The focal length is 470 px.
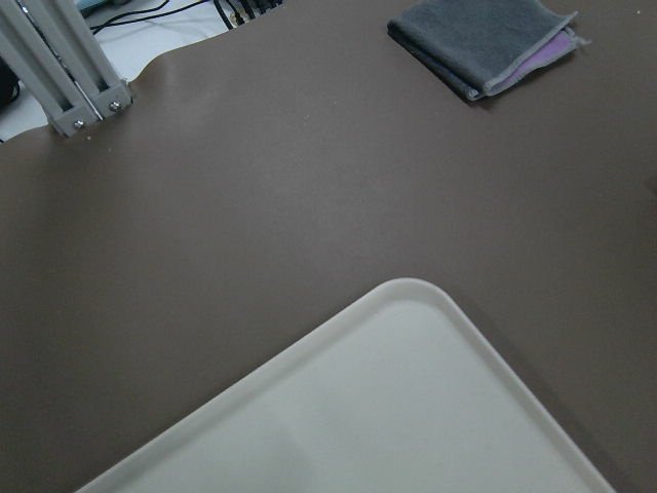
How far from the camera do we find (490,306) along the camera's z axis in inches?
12.32

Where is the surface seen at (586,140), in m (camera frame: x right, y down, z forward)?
(0.200, -0.081, 0.368)

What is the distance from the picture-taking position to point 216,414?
0.291 meters

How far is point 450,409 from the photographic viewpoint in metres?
0.285

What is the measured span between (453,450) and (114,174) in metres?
0.323

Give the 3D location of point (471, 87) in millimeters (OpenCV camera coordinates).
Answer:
(117, -129, 390)

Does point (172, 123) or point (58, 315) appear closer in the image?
point (58, 315)

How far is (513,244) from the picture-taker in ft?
1.091

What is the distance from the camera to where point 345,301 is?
0.322 meters

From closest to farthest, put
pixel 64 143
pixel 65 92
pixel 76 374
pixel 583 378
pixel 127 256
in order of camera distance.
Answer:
pixel 583 378
pixel 76 374
pixel 127 256
pixel 65 92
pixel 64 143

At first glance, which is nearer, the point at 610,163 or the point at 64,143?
the point at 610,163

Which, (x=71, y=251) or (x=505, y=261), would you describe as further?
(x=71, y=251)

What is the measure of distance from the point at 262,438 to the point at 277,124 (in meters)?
0.244

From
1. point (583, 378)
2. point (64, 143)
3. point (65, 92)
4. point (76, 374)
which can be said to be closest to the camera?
point (583, 378)

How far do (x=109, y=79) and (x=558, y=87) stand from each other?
37.2 cm

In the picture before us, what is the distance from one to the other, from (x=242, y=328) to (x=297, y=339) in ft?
0.124

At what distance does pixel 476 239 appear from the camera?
1.103 ft

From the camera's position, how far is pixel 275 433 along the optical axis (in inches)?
11.24

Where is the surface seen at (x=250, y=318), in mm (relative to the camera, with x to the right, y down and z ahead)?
(-53, 50, 321)

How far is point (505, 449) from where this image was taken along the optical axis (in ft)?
0.895

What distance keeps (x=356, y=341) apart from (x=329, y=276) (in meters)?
0.050

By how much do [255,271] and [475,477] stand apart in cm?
18.9

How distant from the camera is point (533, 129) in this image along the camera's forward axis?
37.7 cm
